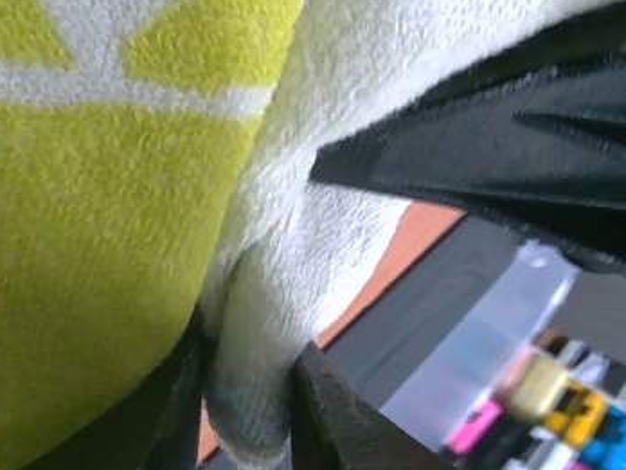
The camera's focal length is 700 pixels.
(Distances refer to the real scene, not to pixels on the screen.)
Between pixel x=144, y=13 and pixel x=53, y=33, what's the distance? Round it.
1 cm

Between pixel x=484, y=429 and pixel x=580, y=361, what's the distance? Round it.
72 cm

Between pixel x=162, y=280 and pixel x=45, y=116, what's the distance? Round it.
3 cm

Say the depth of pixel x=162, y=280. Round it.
10 cm

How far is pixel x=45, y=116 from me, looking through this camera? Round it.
8 cm

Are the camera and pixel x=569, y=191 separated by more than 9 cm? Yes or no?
yes

